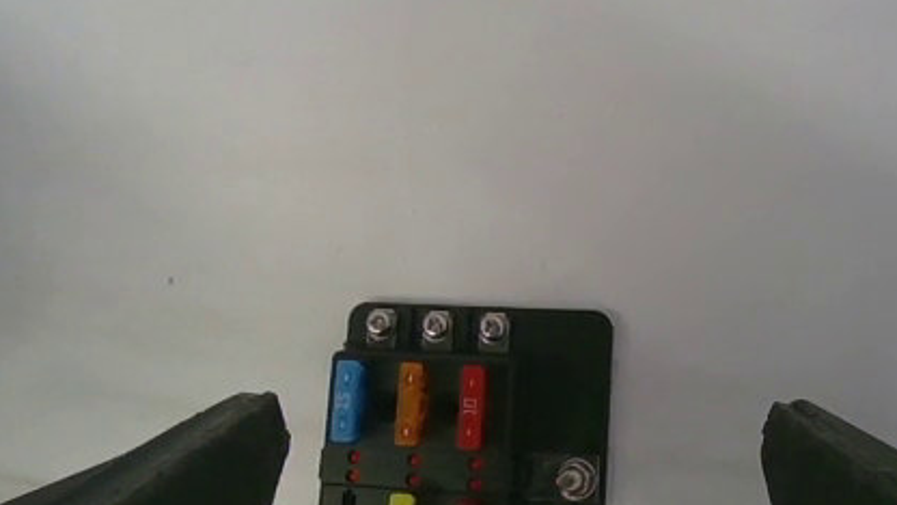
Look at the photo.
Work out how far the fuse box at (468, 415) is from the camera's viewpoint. 19.3 centimeters
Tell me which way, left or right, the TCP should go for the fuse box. left
